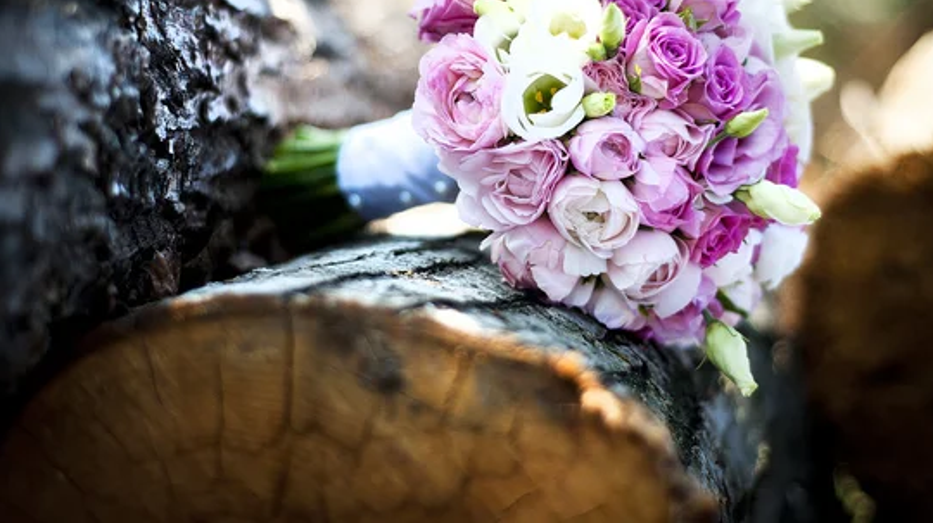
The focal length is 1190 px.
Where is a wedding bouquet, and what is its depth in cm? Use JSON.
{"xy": [598, 104], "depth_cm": 54.3}
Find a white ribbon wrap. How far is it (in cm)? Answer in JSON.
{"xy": [389, 170], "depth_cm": 70.8}
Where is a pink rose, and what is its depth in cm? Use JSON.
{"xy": [507, 182], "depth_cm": 56.6}
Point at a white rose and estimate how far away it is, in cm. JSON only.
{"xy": [595, 213], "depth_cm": 56.1}
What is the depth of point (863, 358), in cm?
91.7
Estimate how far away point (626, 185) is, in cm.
55.9
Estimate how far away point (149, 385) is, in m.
0.475
